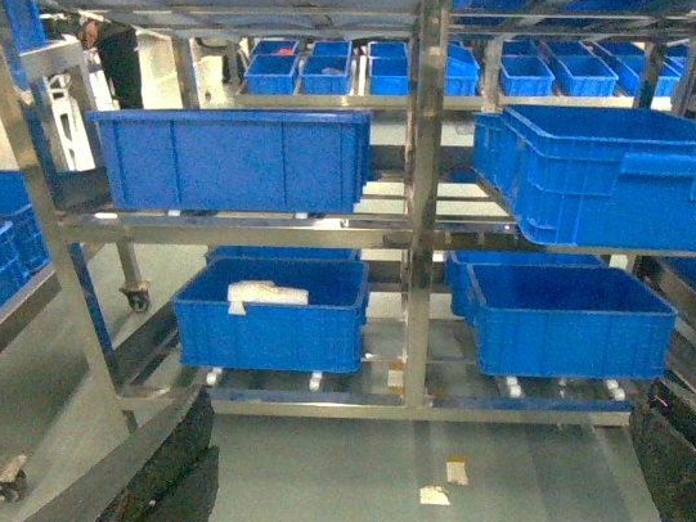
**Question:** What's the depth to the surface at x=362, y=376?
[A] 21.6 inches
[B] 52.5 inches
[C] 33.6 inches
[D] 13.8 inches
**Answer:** [B] 52.5 inches

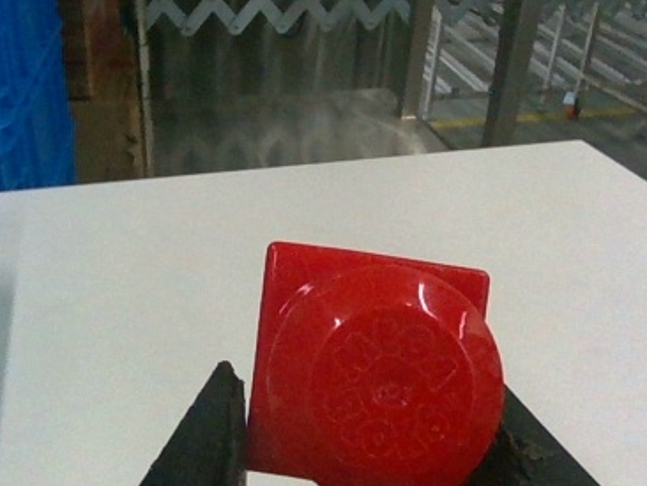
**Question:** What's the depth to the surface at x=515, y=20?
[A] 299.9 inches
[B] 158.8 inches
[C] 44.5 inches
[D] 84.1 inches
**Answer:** [C] 44.5 inches

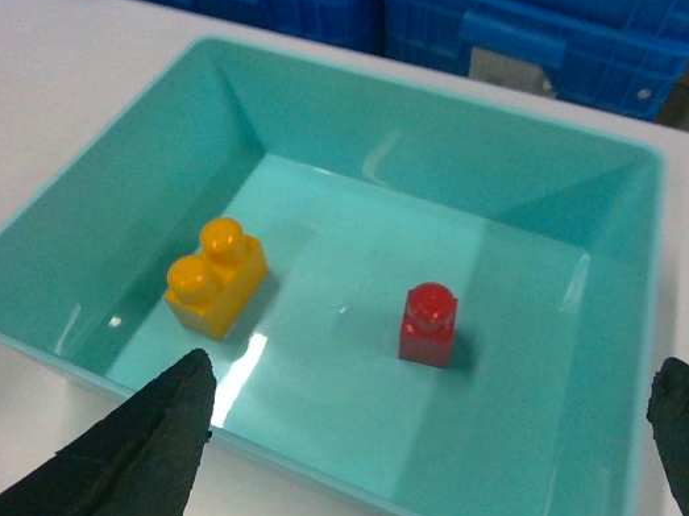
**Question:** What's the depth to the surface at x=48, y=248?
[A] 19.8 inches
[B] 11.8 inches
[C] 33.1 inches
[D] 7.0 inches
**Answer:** [B] 11.8 inches

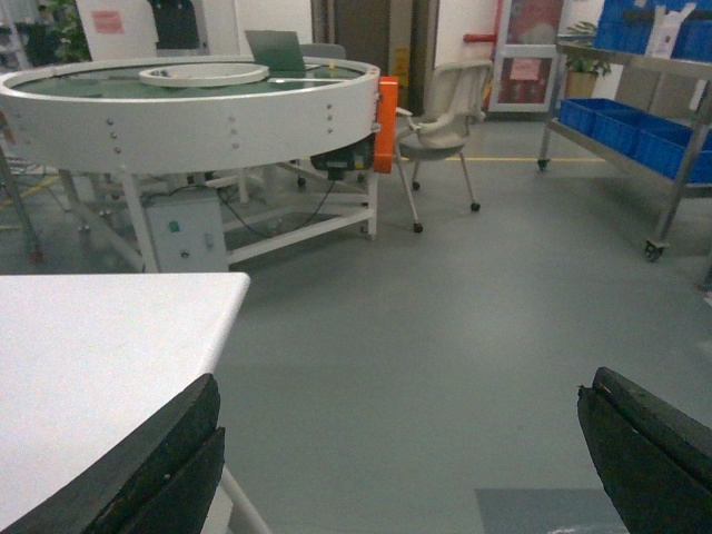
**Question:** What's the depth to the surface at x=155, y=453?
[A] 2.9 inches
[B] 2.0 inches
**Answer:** [A] 2.9 inches

